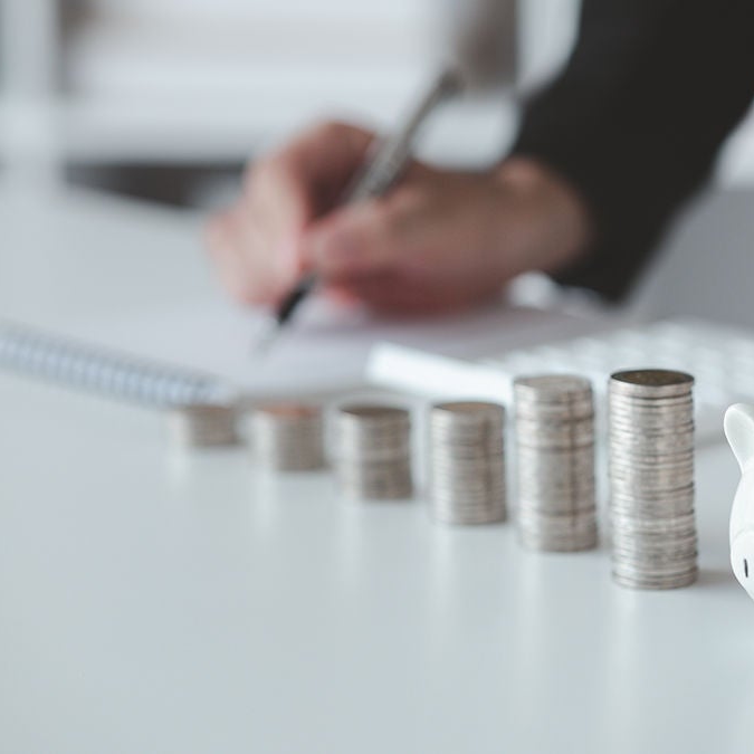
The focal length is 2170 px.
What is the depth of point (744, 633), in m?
0.618
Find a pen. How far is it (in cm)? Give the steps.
Pixel: (370, 188)
Opposite edges: (255, 352), (450, 67)
Size in pixels = sqrt((450 - 255)^2 + (352 - 67)^2) = 345 px
Physical size ≈ 15.4 cm
Distance from the camera = focal length * physical size / size in pixels = 2170 * 15.4 / 345 = 96.9 cm
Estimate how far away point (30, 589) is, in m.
0.650
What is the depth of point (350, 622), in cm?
62.7
